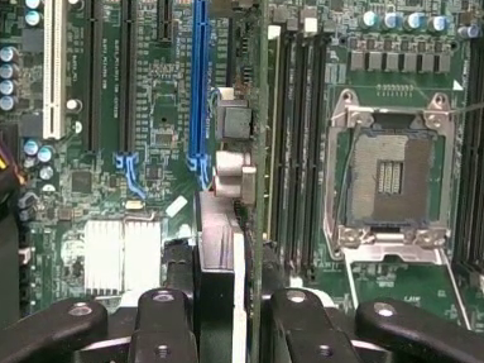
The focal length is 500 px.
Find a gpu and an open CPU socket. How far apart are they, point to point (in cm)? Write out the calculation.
Gpu: at (216, 223), depth ≈ 13.5 cm
Open CPU socket: at (387, 178), depth ≈ 29.6 cm
Gap across the image ≈ 11.1 cm
Depth gap = 29.6 - 13.5 = 16.1 cm
Straight-line distance = sqrt(gap across the image^2 + depth gap^2) = sqrt(11.1^2 + 16.1^2) = 19.6 cm
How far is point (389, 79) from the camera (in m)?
0.292
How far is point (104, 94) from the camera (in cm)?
28.6
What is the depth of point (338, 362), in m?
0.081
